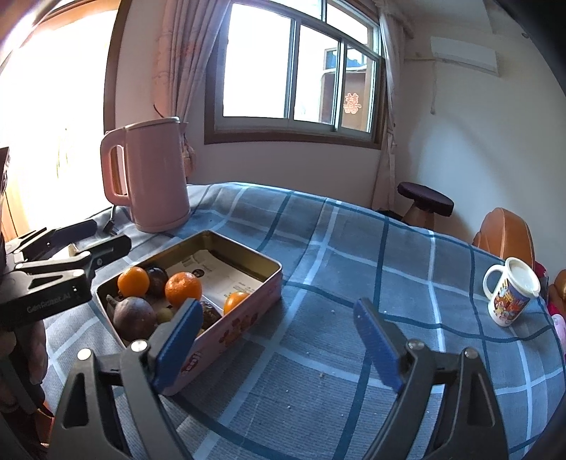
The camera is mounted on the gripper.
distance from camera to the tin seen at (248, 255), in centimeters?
29.8 cm.
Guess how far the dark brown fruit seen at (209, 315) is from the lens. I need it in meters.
0.205 m.
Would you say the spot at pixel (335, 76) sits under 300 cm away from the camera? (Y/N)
Y.
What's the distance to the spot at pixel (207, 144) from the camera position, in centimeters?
106.7 cm.
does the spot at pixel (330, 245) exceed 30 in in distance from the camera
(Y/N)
N.
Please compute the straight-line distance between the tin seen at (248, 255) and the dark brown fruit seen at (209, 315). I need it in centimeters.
11.3 cm.
